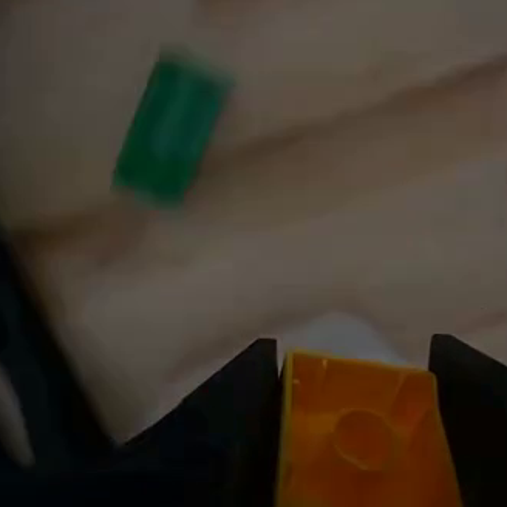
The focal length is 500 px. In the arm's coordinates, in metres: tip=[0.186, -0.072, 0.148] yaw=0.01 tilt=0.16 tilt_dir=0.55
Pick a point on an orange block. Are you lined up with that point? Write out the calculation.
Orange block: at (359, 444)
Going straight down, the gripper lands at: (357, 357)
Error right in the image: about -0.005 m
Error up in the image: about -0.006 m
Image right, in the arm's axes = (cos(yaw), sin(yaw)) = (cos(0.01), sin(0.01)) = (1.000, 0.010)
Image up, in the arm's axes = (-sin(yaw), cos(yaw)) = (-0.010, 1.000)
Move = error right * image right + error up * image up = -0.005 * (1.000, 0.010) + (-0.006) * (-0.010, 1.000) = (-0.005, -0.006) m
New position = tip + move = (0.186, -0.072) + (-0.005, -0.006) = (0.181, -0.078) m
Distance to move = sqrt((-0.005)^2 + (-0.006)^2) = 0.008 m
Lined up (within 0.02 m)? 0.008 < 0.02, so yes
